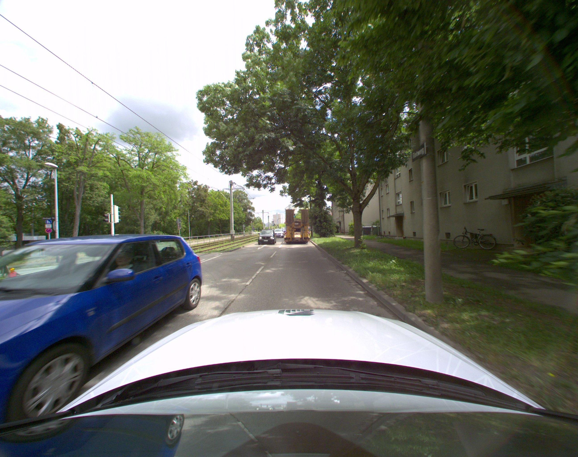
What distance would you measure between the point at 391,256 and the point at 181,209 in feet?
133

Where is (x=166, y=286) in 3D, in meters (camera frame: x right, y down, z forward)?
(-1.92, 0.89, 3.29)

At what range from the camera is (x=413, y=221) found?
1861 cm

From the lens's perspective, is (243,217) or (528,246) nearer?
(528,246)

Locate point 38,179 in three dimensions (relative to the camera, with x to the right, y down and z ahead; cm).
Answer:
(-2814, -523, 2393)

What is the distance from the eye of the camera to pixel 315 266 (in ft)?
28.5

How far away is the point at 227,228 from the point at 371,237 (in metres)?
51.8

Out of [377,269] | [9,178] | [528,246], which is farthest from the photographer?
[9,178]

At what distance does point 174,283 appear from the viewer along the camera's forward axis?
3522 millimetres

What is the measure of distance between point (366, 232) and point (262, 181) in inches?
836

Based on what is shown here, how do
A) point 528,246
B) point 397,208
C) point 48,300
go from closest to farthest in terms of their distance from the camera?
point 528,246 → point 48,300 → point 397,208

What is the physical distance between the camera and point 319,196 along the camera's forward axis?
34.4 metres

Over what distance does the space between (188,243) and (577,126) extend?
5222 millimetres

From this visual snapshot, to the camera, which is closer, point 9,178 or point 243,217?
point 9,178

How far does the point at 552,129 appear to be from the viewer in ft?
6.96

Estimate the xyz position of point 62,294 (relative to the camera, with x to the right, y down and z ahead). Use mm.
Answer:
(-2226, 641, 2093)

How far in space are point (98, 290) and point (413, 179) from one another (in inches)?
820

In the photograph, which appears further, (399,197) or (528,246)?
(399,197)

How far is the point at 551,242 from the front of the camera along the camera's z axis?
6.23ft

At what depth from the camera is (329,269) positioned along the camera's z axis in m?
8.15

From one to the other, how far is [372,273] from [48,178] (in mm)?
36433

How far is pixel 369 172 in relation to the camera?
5884 mm

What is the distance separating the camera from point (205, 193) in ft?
171
